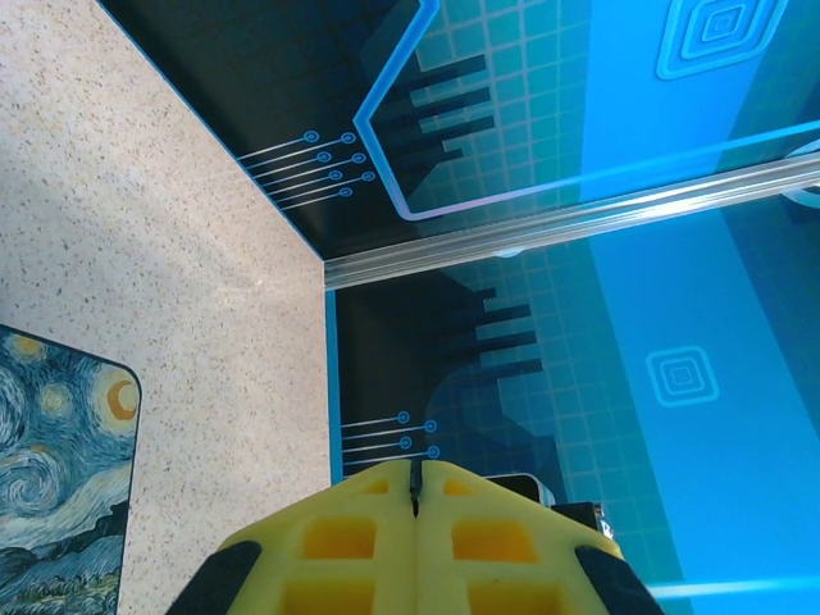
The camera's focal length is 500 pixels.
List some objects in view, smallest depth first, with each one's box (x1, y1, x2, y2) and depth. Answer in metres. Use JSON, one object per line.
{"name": "blue desk mat", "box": [0, 325, 140, 615], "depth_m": 0.214}
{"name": "blue desk mat", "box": [328, 195, 820, 615], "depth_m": 0.667}
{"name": "metallic silver strip", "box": [324, 152, 820, 290], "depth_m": 0.711}

